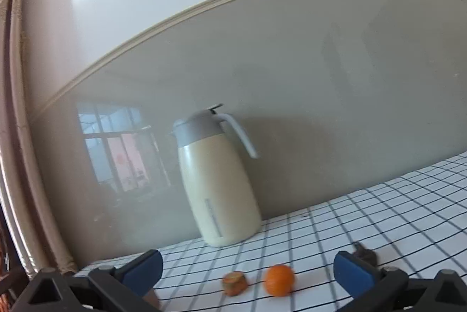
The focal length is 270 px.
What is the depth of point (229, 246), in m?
0.505
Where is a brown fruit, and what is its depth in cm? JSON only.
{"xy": [235, 283], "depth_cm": 32.1}
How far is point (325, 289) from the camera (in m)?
0.273
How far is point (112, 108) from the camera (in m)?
0.621
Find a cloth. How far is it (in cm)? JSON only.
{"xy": [433, 205], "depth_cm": 34.9}
